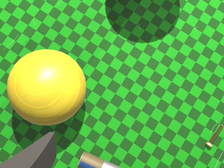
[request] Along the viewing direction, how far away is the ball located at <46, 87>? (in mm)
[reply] It's 176 millimeters away.
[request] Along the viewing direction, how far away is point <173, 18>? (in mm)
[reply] It's 243 millimeters away.
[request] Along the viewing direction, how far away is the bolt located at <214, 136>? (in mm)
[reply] It's 223 millimeters away.
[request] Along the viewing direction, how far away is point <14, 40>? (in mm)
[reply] It's 242 millimeters away.
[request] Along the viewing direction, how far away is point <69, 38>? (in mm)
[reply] It's 241 millimeters away.
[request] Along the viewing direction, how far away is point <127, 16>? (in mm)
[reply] It's 244 millimeters away.
